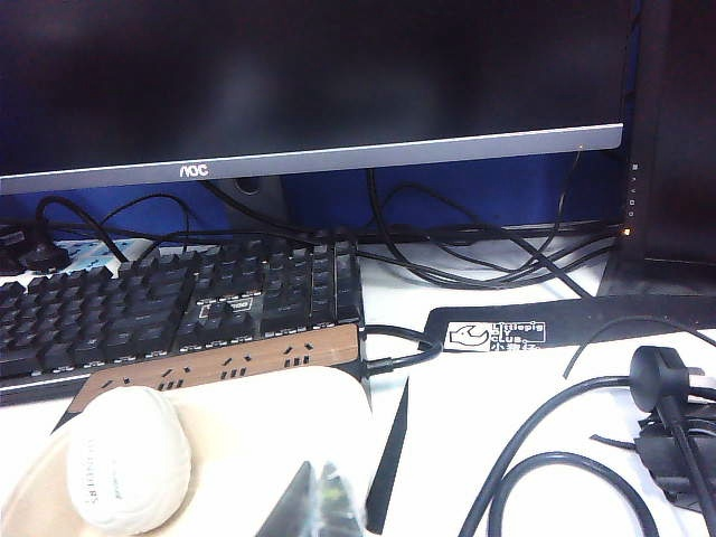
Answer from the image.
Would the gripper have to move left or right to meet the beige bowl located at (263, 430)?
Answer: Should be left.
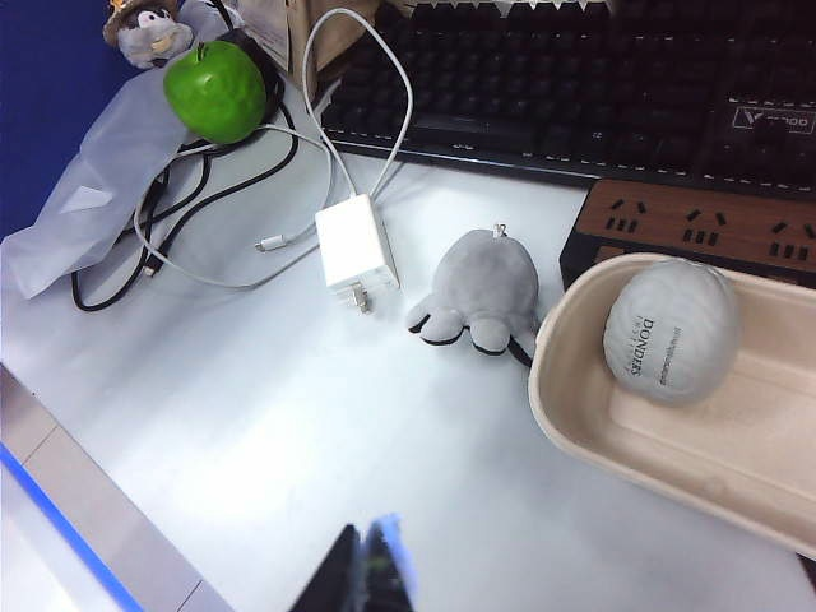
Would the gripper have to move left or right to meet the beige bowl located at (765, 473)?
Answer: Should be right.
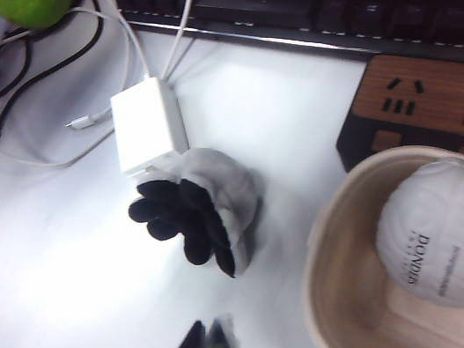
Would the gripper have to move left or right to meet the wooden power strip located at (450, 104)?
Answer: Should be right.
